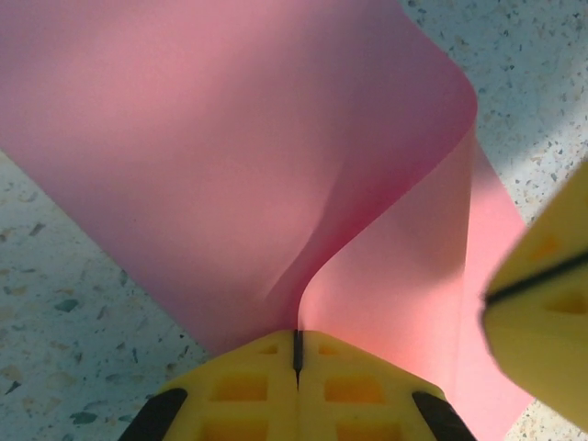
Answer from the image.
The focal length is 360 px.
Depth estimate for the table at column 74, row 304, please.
79 millimeters.
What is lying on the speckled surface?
A partly folded pink sheet is lying on the speckled surface.
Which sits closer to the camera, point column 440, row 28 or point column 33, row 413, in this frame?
Point column 33, row 413.
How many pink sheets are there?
One
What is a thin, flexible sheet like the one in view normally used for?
Crafts, writing or drawing
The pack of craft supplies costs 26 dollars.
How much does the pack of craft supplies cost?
26 dollars
